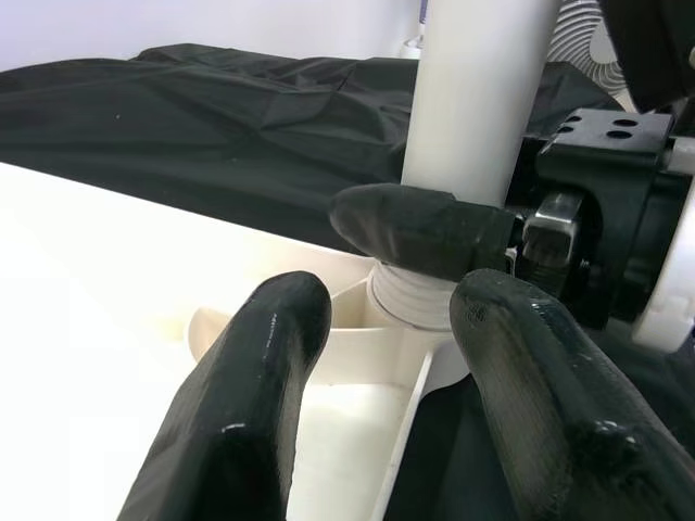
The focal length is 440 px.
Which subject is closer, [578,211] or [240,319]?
[240,319]

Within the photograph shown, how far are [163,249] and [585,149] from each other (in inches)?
7.55

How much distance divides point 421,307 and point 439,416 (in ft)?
0.154

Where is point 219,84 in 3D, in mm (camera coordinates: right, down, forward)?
(-139, -182, 453)

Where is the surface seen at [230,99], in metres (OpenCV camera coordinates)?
(-0.121, -0.158, 0.430)

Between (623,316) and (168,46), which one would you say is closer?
(623,316)

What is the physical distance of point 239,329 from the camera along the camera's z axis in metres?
0.072

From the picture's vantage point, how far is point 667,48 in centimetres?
10.7

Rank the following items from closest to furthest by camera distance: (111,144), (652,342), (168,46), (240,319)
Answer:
(240,319) → (652,342) → (111,144) → (168,46)

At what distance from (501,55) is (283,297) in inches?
3.45

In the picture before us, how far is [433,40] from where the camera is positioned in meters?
0.123

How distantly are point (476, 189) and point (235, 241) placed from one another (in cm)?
12.2

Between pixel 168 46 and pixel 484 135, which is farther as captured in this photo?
pixel 168 46

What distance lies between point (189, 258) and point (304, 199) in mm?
102

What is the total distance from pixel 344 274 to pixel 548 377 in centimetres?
15.6

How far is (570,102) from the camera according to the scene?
0.447 m

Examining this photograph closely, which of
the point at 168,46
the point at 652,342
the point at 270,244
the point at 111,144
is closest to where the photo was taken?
the point at 652,342

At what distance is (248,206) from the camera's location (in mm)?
288

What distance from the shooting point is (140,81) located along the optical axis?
451mm

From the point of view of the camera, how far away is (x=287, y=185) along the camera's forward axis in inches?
12.26

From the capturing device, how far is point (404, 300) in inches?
6.25

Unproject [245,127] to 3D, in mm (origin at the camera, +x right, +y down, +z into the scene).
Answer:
(-95, -116, 385)

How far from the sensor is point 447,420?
0.169 meters
